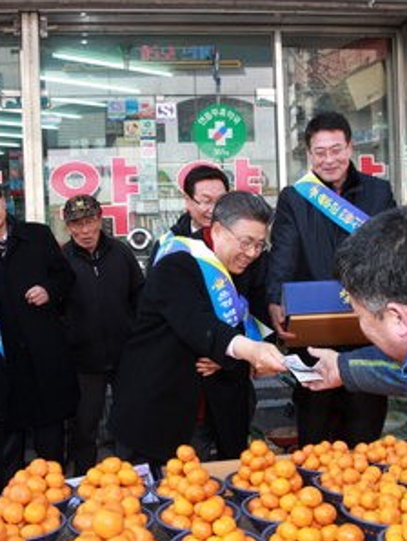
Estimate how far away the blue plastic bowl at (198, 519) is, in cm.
223.6
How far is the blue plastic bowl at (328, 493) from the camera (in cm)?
232.6
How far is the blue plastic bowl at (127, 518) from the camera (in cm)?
226.8
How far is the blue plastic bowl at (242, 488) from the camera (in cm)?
249.1
